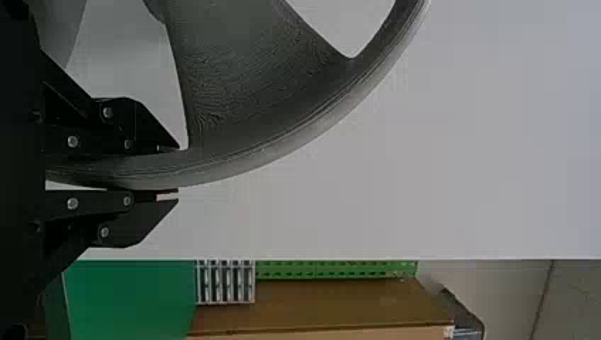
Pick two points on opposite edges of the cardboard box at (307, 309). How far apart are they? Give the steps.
Physical size ≈ 100.9 cm
Endpoints: (197, 309), (445, 309)
Size in pixels = 445 - 197 = 248 px
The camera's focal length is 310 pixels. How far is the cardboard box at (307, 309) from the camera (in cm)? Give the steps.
Depth = focal length * physical size / size in pixels = 310 * 100.9 / 248 = 126.1 cm
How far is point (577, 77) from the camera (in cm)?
37.8
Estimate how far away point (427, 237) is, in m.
0.408
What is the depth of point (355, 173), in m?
0.378
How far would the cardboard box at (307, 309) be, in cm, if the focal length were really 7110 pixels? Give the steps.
Depth = focal length * physical size / size in pixels = 7110 * 100.9 / 248 = 2892.7 cm
